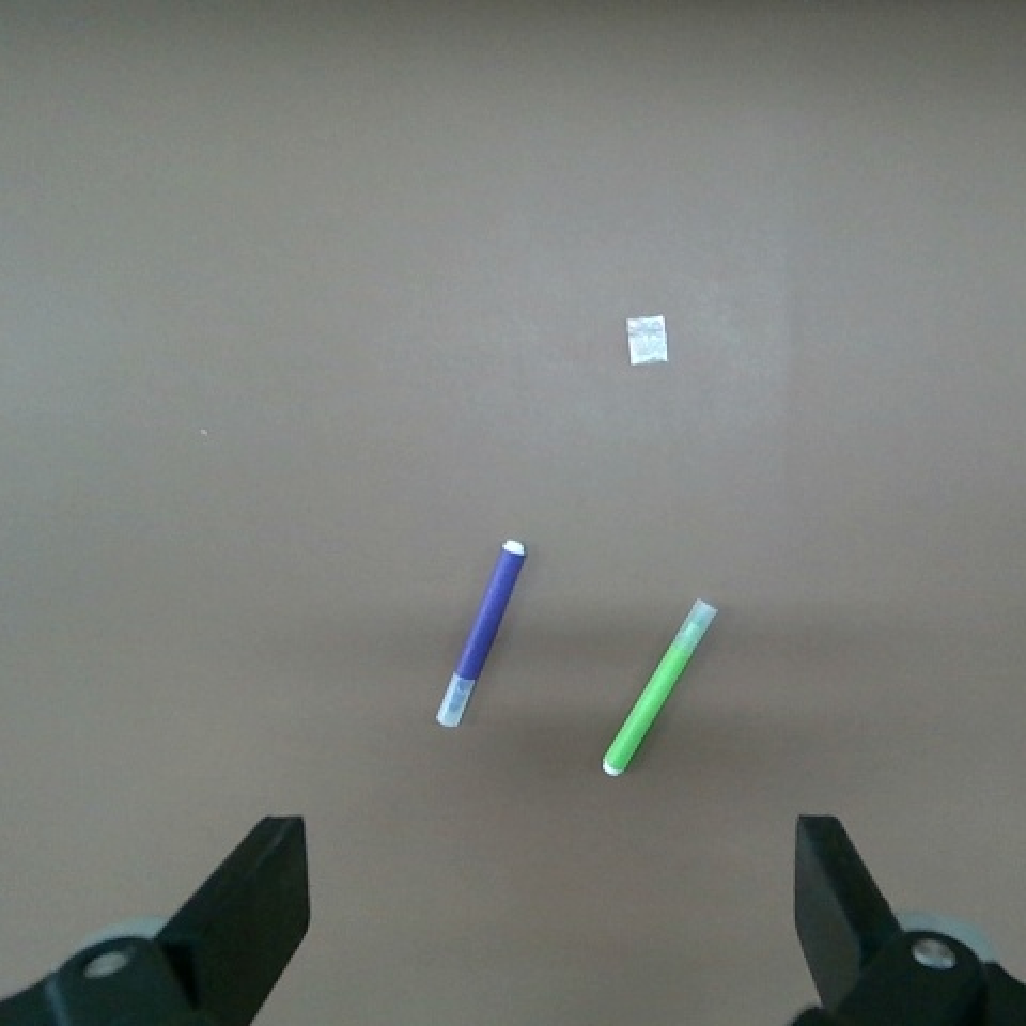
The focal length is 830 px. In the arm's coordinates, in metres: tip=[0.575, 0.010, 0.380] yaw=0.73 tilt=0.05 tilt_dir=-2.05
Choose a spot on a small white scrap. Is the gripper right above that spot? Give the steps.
Small white scrap: pixel (644, 340)
Spot straight below the gripper: (617, 554)
Error right in the picture ≈ 0.020 m
Error up in the picture ≈ 0.139 m
Picture right, in the arm's axes = (cos(yaw), sin(yaw)) = (cos(0.73), sin(0.73)) = (0.745, 0.667)
Picture up, in the arm's axes = (-sin(yaw), cos(yaw)) = (-0.667, 0.745)
Move = error right × picture right + error up × picture up = 0.020 × (0.745, 0.667) + 0.139 × (-0.667, 0.745) = (-0.078, 0.117) m
Target = tip + move = (0.575, 0.010) + (-0.078, 0.117) = (0.497, 0.127) m
Distance to move = √((-0.078)² + 0.117²) = 0.141 m
Lined up (within 0.02 m)? 0.141 ≥ 0.02, so no
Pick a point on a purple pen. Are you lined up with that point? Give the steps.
Purple pen: pixel (479, 633)
Spot straight below the gripper: (617, 554)
Error right in the picture ≈ -0.092 m
Error up in the picture ≈ -0.050 m
Picture right, in the arm's axes = (cos(yaw), sin(yaw)) = (cos(0.73), sin(0.73)) = (0.745, 0.667)
Picture up, in the arm's axes = (-sin(yaw), cos(yaw)) = (-0.667, 0.745)
Move = error right × picture right + error up × picture up = -0.092 × (0.745, 0.667) + (-0.050) × (-0.667, 0.745) = (-0.035, -0.099) m
Target = tip + move = (0.575, 0.010) + (-0.035, -0.099) = (0.540, -0.089) m
Distance to move = √((-0.035)² + (-0.099)²) = 0.105 m
Lined up (within 0.02 m)? 0.105 ≥ 0.02, so no
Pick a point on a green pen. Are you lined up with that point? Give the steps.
Green pen: pixel (659, 689)
Spot straight below the gripper: (617, 554)
Error right in the picture ≈ 0.025 m
Error up in the picture ≈ -0.087 m
Picture right, in the arm's axes = (cos(yaw), sin(yaw)) = (cos(0.73), sin(0.73)) = (0.745, 0.667)
Picture up, in the arm's axes = (-sin(yaw), cos(yaw)) = (-0.667, 0.745)
Move = error right × picture right + error up × picture up = 0.025 × (0.745, 0.667) + (-0.087) × (-0.667, 0.745) = (0.077, -0.048) m
Target = tip + move = (0.575, 0.010) + (0.077, -0.048) = (0.652, -0.038) m
Distance to move = √(0.077² + (-0.048)²) = 0.091 m
Lined up (within 0.02 m)? 0.091 ≥ 0.02, so no
